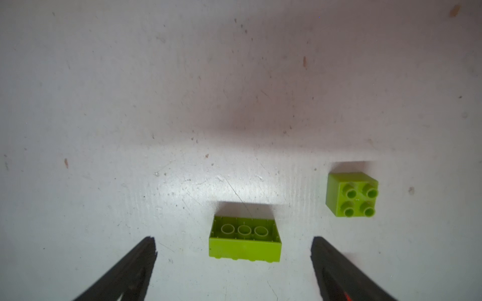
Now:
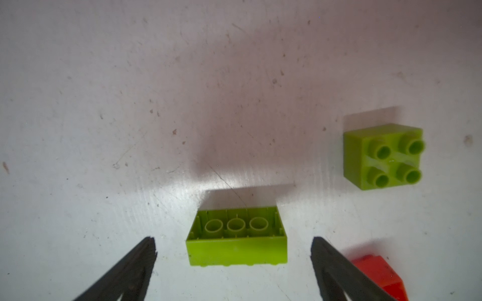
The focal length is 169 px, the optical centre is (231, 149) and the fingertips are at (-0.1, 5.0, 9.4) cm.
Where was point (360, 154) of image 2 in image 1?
[337, 192]
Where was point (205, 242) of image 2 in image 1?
[223, 240]
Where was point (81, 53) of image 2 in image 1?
[147, 91]
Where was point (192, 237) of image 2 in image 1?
[212, 235]
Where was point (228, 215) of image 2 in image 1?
[237, 222]
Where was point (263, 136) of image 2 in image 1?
[272, 168]
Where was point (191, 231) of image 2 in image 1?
[212, 231]
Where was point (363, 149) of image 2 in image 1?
[339, 189]
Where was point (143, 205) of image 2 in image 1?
[172, 206]
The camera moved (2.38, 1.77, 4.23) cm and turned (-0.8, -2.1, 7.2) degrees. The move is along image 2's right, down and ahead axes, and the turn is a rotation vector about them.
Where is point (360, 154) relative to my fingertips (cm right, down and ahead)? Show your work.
In image 1: (337, 192)
Lens distortion: small, but non-square pixels can throw off triangulation
Depth ≈ 9.9 cm
Right of the camera = (x - centre x) × depth / focal length = (360 - 231) × 9.9 / 169 = 7.6 cm
Down from the camera = (y - centre y) × depth / focal length = (154 - 149) × 9.9 / 169 = 0.3 cm
From the fingertips = (right, down, depth) - fingertips = (7.6, 0.3, 9.9) - (-0.1, 5.0, 9.4) = (7.7, -4.7, 0.5) cm
Is that point where the fingertips would close? no
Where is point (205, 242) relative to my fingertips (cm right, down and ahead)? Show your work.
In image 1: (223, 240)
Lens distortion: small
Corrected for the turn = (223, 240) rotated by (0.8, 2.1, -7.2) degrees = (240, 237)
Disparity in x = 240 - 205 = 35 px
Pixels from centre = 240 - 231 = 9 px
Depth = (focal length × move right - pixels from centre × move ahead) / disparity = (169 × 2.38 - 9 × 4.23) / 35 = (402.22 - 38.07) / 35 = 364.15 / 35 = 10.4 cm
Right of the camera ≈ -1.6 cm
Down from the camera ≈ 5.3 cm
From the fingertips = (right, down, depth) - fingertips = (-1.6, 5.3, 10.4) - (-0.1, 5.0, 9.4) = (-1.5, 0.3, 1.0) cm
Is that point where the fingertips would close? maybe
